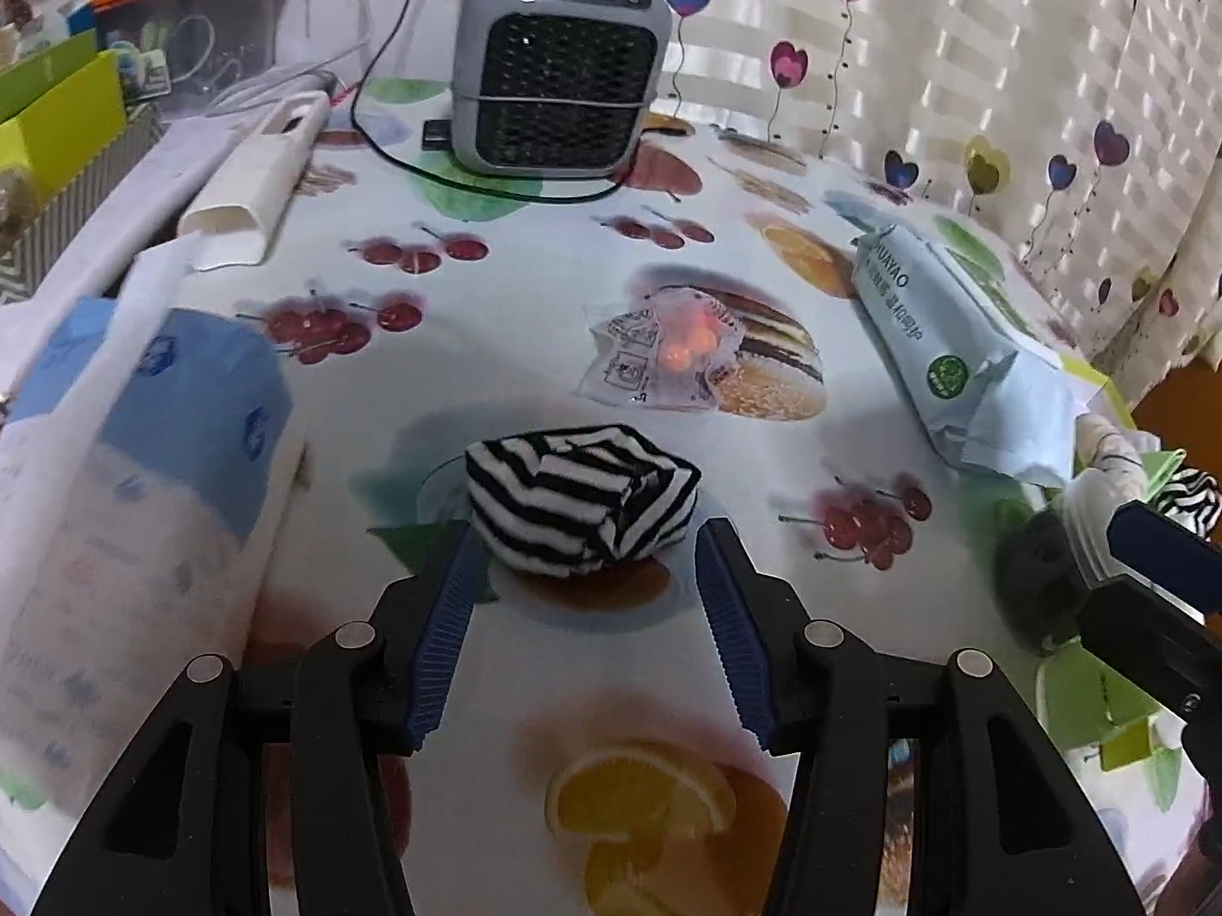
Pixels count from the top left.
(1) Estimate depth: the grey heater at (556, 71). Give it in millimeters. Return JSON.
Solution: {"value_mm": 249}
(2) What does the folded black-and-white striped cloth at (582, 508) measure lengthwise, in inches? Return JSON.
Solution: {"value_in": 2.8}
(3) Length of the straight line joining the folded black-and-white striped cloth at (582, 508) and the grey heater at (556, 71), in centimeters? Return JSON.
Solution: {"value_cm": 23.1}
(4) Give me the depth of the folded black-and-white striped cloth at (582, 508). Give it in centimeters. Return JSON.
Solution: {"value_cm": 14.4}
